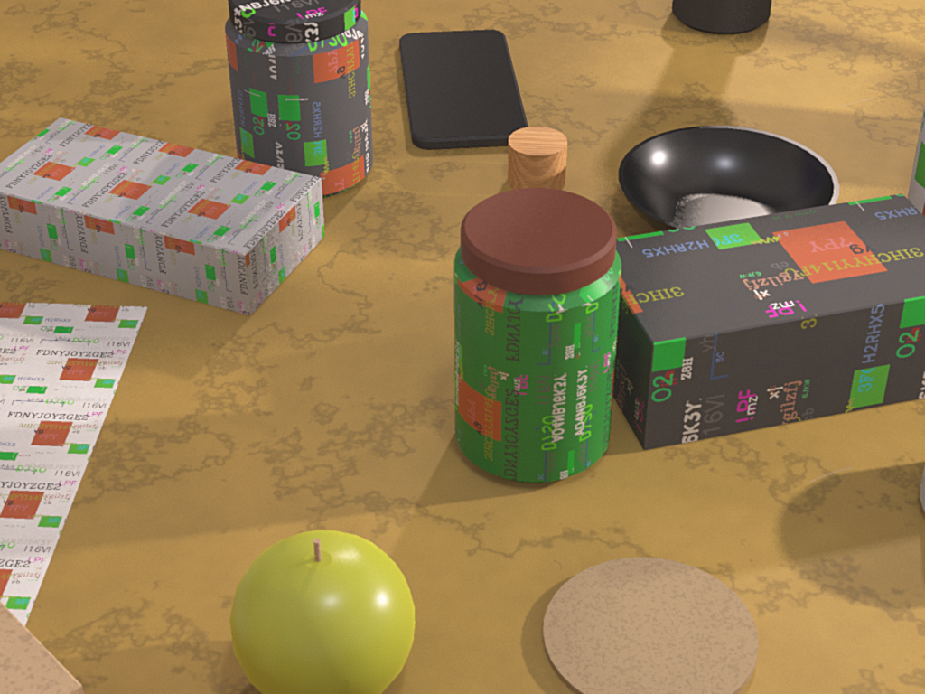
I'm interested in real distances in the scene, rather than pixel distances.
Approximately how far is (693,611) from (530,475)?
0.107 m

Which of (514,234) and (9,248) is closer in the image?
(514,234)

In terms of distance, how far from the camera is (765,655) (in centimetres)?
68.8

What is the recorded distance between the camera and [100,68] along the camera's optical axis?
1126 millimetres

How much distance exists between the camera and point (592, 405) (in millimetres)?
754

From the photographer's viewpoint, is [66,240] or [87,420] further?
[66,240]

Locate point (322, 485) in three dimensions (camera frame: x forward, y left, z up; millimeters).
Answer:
(776, 67, -66)

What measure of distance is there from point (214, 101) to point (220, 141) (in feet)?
0.180

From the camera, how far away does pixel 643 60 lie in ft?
3.721

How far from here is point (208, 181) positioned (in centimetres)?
92.4

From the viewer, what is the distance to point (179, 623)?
70.4 centimetres

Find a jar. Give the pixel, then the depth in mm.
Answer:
(302,88), 933 mm

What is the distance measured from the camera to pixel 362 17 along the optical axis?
3.133 ft

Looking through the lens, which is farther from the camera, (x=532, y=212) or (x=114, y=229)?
(x=114, y=229)

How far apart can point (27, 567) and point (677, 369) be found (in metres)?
0.314

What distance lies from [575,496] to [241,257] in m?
0.230

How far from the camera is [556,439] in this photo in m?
0.755

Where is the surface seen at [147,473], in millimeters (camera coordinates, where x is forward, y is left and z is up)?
(783, 152, -61)

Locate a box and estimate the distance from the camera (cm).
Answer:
(158, 214), 89.5 cm
